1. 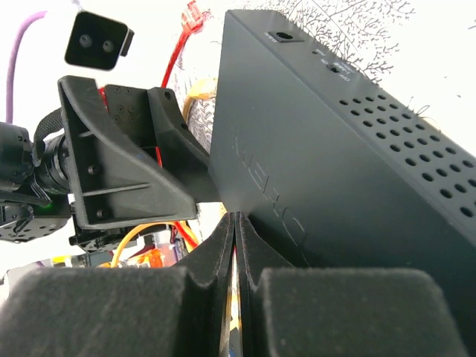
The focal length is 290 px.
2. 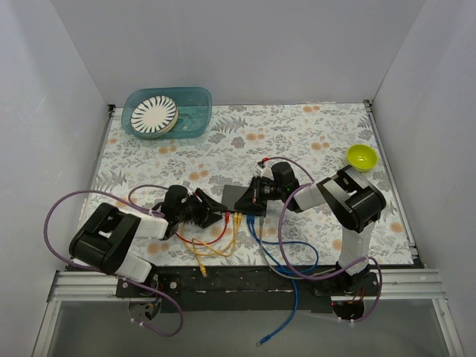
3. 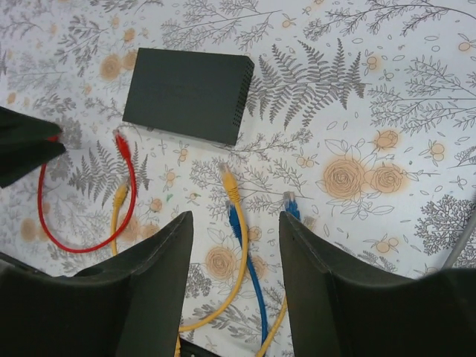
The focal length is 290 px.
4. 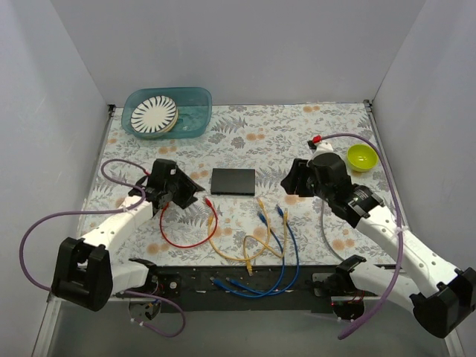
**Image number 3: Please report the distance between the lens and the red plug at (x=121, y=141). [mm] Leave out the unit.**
406

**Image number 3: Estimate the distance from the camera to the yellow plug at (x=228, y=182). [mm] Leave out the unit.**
338

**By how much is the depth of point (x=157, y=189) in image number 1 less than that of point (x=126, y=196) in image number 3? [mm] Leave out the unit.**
233

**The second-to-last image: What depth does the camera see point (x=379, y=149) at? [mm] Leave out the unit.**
291

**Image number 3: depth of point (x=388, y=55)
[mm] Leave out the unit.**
292

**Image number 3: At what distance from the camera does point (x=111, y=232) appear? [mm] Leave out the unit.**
411

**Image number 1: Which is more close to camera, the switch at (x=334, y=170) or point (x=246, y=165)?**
switch at (x=334, y=170)

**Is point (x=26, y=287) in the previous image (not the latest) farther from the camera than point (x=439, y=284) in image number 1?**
Nope

